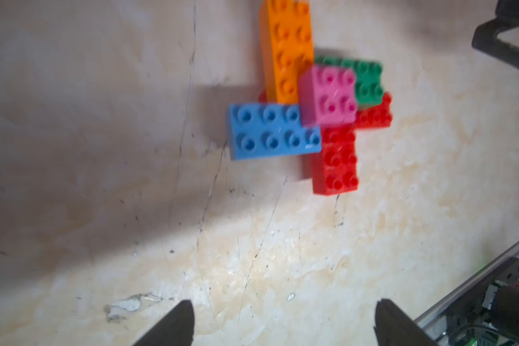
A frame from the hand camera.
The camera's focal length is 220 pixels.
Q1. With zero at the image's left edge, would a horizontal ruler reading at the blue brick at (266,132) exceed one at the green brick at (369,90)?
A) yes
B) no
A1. B

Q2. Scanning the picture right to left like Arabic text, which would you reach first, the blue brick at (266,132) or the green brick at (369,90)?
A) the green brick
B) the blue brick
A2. A

